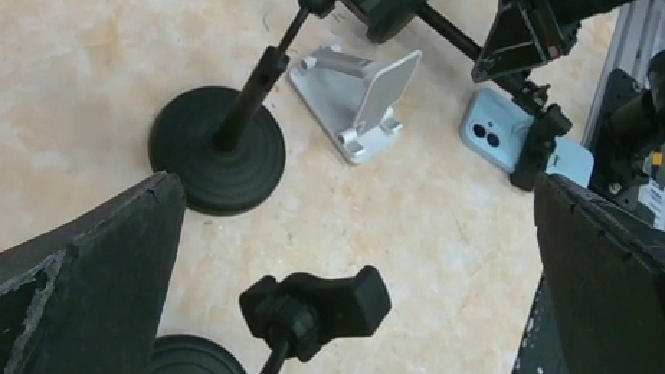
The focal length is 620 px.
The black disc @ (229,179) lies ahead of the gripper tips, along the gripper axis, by twenty centimetres.
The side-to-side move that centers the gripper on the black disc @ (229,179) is ten centimetres to the left.
